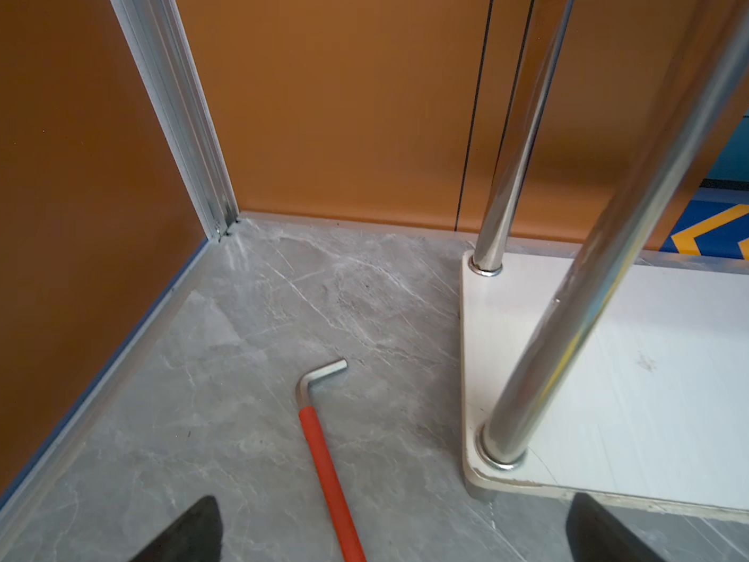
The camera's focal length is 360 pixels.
The red-handled hex key located at (334, 484): how far in front of the fingers, along the direction the hand points?
[A] 11 centimetres [B] 3 centimetres [C] 6 centimetres
[A] 11 centimetres
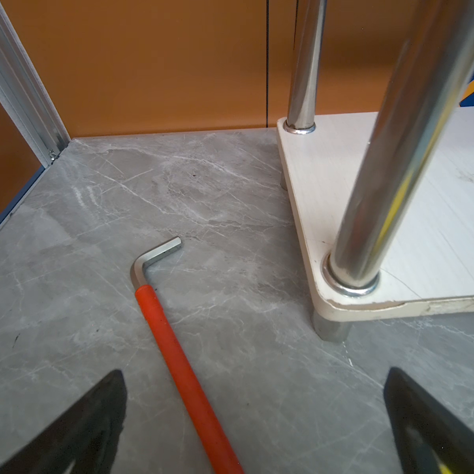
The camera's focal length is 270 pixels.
The red-handled hex key located at (183, 373): how far in front of the fingers, along the direction the hand points?
[A] 8 centimetres [B] 19 centimetres [C] 12 centimetres [D] 5 centimetres
[D] 5 centimetres
